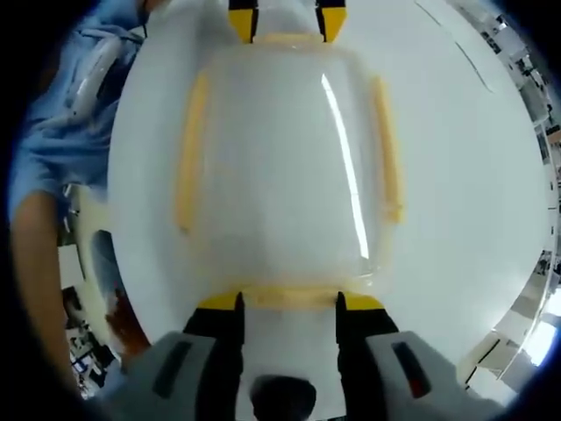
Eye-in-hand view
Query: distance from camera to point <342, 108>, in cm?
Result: roughly 11.9 centimeters
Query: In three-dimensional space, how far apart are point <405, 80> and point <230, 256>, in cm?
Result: roughly 22.1 centimeters
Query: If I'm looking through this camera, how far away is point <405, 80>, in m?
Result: roughly 0.119 meters
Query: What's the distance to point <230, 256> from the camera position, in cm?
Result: roughly 12.0 centimeters
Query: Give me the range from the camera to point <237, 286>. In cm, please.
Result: roughly 12.0 centimeters
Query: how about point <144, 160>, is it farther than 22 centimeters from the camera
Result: nope
